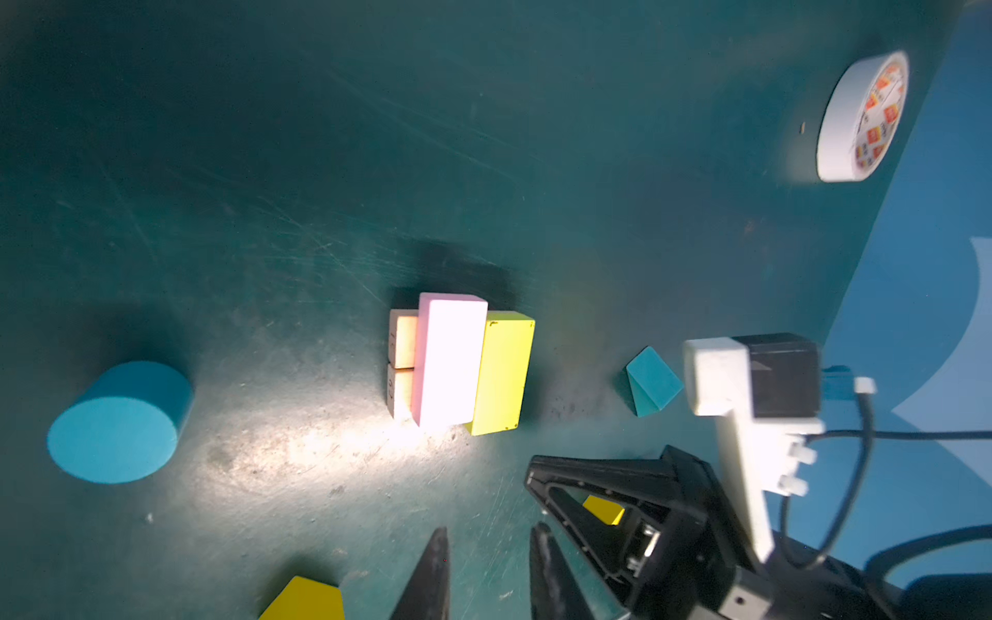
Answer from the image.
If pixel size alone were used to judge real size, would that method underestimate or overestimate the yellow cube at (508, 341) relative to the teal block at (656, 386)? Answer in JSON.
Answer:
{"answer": "overestimate"}
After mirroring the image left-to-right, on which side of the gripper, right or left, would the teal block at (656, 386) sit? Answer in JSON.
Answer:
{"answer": "left"}
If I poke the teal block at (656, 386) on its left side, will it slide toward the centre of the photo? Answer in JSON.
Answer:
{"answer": "no"}
